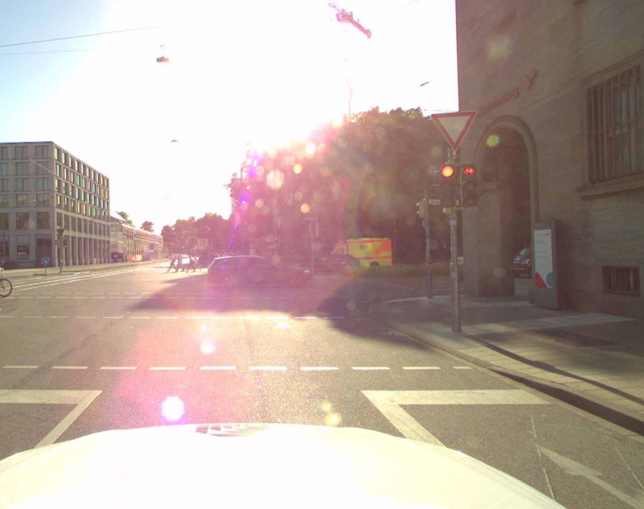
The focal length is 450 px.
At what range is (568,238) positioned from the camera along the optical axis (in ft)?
37.1

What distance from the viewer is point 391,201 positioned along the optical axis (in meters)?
45.6

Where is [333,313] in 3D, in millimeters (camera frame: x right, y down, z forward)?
(165, 1556, 12388)

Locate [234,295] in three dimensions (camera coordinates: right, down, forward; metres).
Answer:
(-3.46, 1.54, 16.84)

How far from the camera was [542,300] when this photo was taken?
11.6m

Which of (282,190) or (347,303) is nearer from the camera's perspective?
(347,303)

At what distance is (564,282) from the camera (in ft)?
37.5

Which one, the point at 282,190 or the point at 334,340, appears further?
the point at 282,190

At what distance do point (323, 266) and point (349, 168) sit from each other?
13.6m

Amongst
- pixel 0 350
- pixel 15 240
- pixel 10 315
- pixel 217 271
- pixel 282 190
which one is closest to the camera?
pixel 0 350

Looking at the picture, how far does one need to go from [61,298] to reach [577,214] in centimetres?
1531

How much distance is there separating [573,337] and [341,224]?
133ft

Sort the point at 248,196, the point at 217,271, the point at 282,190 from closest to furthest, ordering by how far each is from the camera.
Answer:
the point at 217,271, the point at 282,190, the point at 248,196

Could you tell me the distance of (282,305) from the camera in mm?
13879

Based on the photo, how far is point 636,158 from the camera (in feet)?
31.3

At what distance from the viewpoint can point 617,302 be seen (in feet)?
33.2

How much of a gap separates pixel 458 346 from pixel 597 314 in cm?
376

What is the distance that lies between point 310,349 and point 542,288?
6.55 m

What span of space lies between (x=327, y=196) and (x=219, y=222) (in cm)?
3720

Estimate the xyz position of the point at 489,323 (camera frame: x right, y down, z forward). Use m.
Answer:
(3.18, 1.36, 9.99)

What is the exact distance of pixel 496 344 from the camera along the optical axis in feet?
26.5

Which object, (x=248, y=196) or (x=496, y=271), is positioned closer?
(x=496, y=271)

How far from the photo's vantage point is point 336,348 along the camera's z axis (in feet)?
25.6
